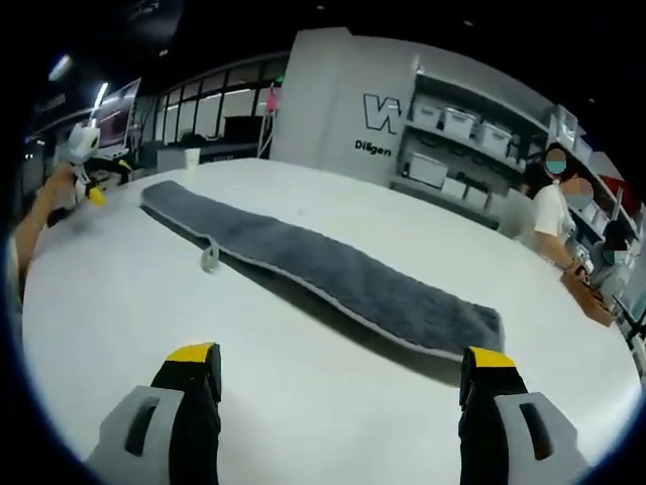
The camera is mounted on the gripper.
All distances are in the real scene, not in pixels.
range point [348, 73] to point [434, 265] ... 9.1 ft
line length point [261, 101] to point [263, 341] ... 13.4 ft
point [261, 101] distance from lens ... 9.6 ft
real distance point [260, 97] to point [264, 421] ... 13.8 ft
camera range to point [264, 421] ... 0.4 ft
far object point [263, 341] vs point [348, 73] ... Point [348, 73]
excess range of point [280, 147] relative to point [434, 265] ... 7.1 ft
